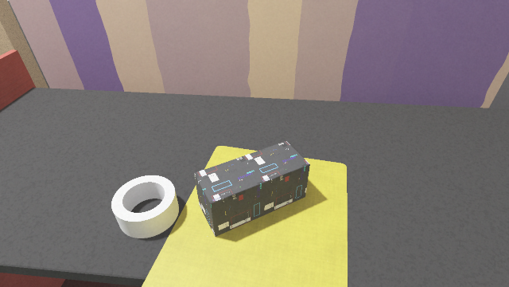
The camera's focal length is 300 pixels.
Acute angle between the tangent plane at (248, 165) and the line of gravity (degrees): 90
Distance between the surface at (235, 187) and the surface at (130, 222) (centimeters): 19.0
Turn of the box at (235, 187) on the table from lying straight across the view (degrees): 28
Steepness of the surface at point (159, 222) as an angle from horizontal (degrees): 90
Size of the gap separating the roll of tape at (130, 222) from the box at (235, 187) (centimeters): 4.0
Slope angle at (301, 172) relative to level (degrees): 89
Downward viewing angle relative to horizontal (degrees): 38
